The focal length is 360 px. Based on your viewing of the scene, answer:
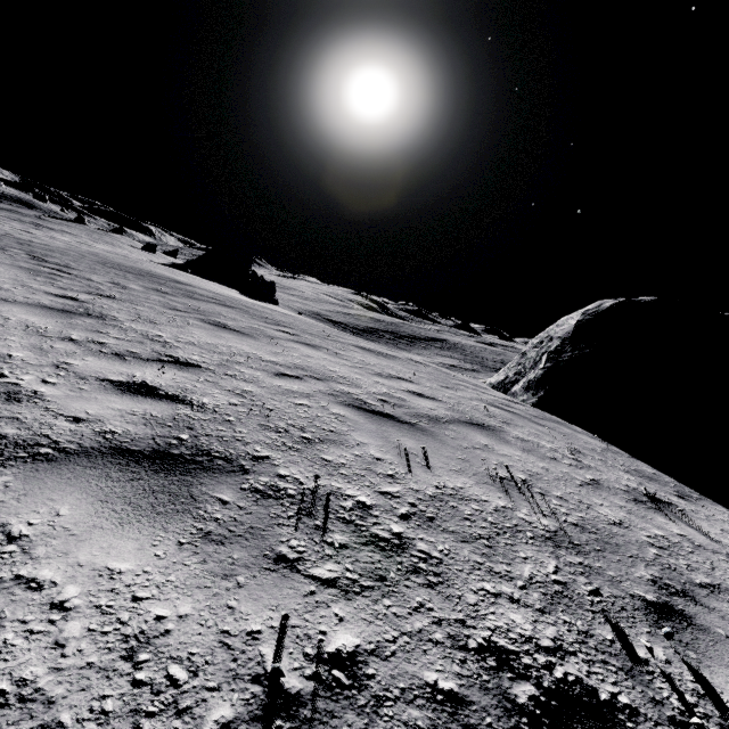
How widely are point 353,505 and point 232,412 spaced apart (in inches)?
55.5

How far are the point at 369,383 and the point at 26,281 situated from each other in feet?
19.7

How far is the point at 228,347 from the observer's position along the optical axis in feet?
18.0

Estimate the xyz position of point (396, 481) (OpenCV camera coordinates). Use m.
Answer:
(0.25, 0.89, 2.78)

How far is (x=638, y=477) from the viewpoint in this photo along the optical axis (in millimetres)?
5539

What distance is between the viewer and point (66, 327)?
4.18 m

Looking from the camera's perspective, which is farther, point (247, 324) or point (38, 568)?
point (247, 324)

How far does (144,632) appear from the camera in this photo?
1172 millimetres

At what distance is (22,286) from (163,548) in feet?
21.0

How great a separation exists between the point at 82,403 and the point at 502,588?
2897 mm

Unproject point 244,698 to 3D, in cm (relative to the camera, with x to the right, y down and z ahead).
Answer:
(-35, 99, 107)

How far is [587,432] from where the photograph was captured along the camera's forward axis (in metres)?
8.31

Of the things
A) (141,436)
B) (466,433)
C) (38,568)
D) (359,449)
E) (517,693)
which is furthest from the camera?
(466,433)

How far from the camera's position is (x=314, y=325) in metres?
13.0

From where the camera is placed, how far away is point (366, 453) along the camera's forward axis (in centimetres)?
310

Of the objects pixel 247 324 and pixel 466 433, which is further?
pixel 247 324

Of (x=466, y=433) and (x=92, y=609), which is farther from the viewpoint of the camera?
(x=466, y=433)

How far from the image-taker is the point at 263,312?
38.4 feet

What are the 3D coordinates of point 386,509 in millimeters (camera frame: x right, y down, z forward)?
(143, 937, 2352)

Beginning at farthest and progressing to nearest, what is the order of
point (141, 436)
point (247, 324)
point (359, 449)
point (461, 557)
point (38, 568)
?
point (247, 324), point (359, 449), point (141, 436), point (461, 557), point (38, 568)

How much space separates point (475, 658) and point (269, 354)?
4954 mm

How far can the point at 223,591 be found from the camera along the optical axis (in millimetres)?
1413

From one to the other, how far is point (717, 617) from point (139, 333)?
20.2 feet
